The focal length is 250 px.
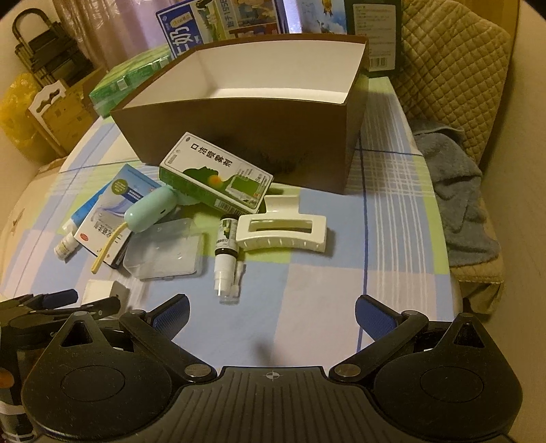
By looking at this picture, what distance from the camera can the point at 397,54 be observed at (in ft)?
1.230

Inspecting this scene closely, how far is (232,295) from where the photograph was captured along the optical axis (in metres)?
0.237

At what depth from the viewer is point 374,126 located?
0.339 meters

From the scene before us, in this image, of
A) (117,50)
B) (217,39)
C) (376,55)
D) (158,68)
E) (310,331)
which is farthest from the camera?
(117,50)

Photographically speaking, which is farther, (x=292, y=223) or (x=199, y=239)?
(x=199, y=239)

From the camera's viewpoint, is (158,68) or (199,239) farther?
(158,68)

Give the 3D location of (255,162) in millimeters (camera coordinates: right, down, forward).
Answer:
(-21, -86, 291)

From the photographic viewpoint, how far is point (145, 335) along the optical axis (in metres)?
0.071

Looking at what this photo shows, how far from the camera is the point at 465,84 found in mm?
452

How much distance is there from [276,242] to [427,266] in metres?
0.152

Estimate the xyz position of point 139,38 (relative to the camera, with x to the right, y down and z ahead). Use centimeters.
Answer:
(-88.7, -131.5, 113.9)

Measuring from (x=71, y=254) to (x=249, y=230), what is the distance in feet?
1.017

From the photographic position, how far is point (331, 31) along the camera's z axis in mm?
378

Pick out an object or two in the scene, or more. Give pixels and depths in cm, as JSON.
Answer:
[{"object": "brown box", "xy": [239, 130], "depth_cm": 25.2}]

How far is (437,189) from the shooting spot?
0.538 meters

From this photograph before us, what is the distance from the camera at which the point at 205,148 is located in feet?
0.861

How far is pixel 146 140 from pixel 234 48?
0.247 metres

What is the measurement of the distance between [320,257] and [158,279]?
0.179 metres
